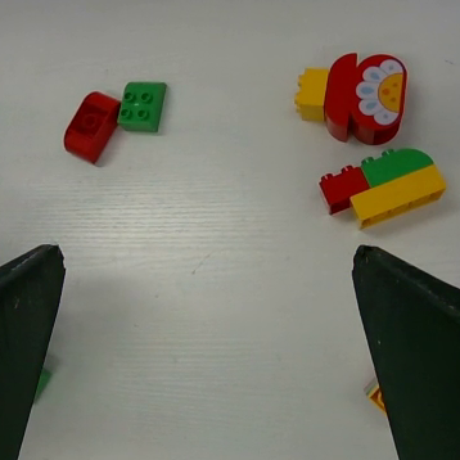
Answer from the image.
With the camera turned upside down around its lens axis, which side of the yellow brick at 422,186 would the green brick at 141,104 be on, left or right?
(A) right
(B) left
(A) right
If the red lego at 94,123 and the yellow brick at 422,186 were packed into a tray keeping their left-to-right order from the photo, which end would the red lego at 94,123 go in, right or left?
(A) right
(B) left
(B) left
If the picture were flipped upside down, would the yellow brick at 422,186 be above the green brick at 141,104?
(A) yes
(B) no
(A) yes
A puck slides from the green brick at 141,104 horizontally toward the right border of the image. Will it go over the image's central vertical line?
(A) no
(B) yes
(B) yes
